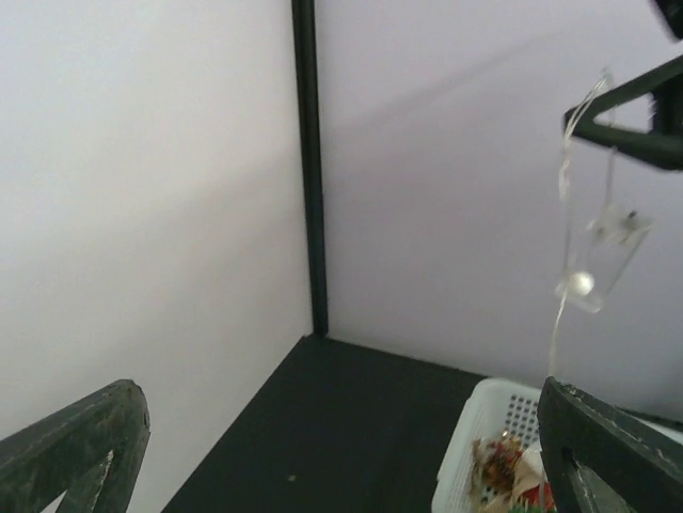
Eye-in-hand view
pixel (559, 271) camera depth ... 71.0 cm
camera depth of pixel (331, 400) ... 74.6 cm
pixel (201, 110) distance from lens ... 51.5 cm
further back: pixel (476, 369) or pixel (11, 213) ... pixel (476, 369)
